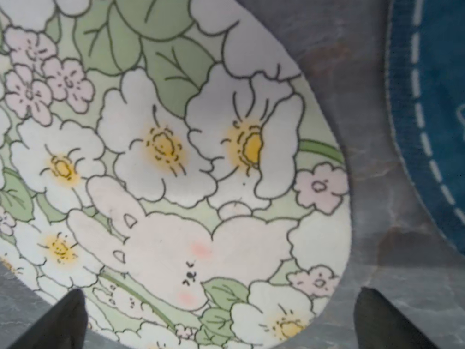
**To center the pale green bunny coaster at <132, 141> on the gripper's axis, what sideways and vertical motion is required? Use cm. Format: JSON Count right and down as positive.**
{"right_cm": -3.0, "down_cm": -3.9}

